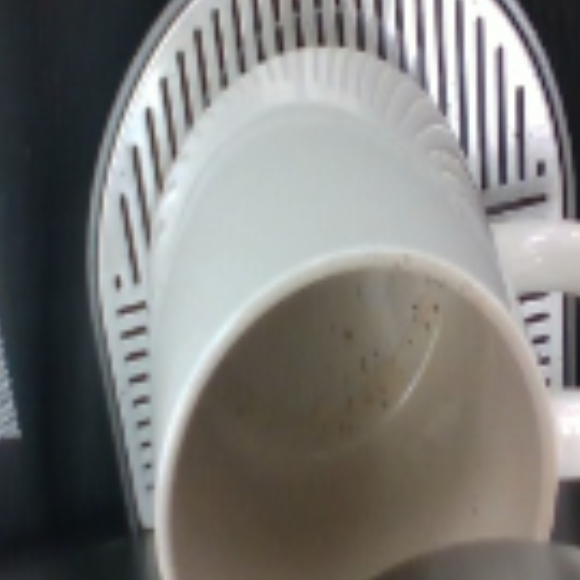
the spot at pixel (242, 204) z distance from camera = 10 in
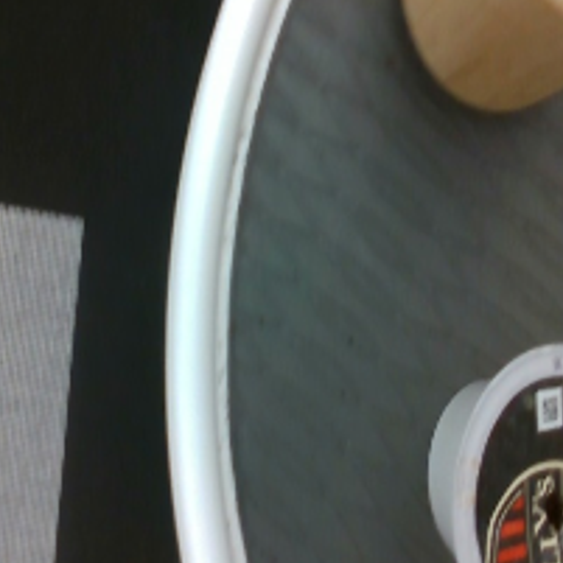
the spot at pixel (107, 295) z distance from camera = 14 in
